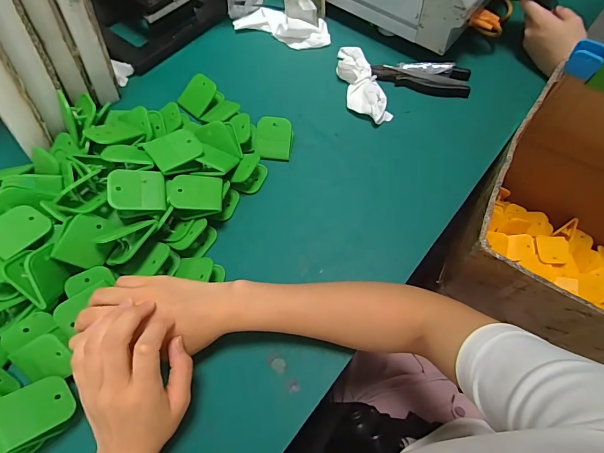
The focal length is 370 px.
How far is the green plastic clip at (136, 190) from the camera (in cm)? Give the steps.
Edge pixels: (106, 190), (165, 190)
Actual size: about 6.5 cm
Apparent size = 165 - 106 = 59 px
Distance = focal length * actual size / apparent size = 370 * 6.5 / 59 = 40.8 cm
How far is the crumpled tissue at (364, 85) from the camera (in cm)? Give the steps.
Edge pixels: (340, 47), (379, 125)
Actual size: about 13.0 cm
Apparent size = sqrt((379 - 340)^2 + (125 - 47)^2) = 87 px
Distance = focal length * actual size / apparent size = 370 * 13.0 / 87 = 55.3 cm
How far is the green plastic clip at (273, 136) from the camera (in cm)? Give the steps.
Edge pixels: (273, 116), (273, 160)
Actual size: about 5.9 cm
Apparent size = 160 - 116 = 44 px
Distance = focal length * actual size / apparent size = 370 * 5.9 / 44 = 49.6 cm
